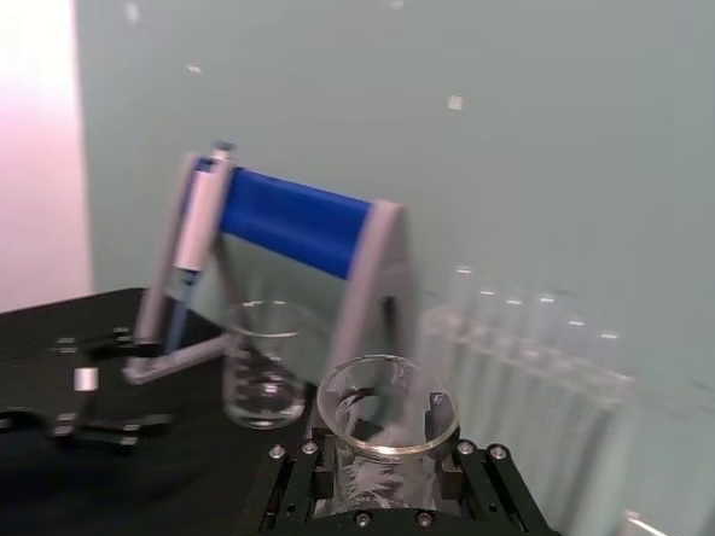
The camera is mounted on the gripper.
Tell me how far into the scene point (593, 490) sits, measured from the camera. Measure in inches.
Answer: 16.0 in.
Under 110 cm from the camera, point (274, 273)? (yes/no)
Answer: Yes.
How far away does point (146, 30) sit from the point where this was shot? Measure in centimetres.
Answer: 74.0 cm.
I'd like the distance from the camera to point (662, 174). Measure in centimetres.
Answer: 33.3 cm.
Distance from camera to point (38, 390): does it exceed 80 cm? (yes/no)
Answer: No.
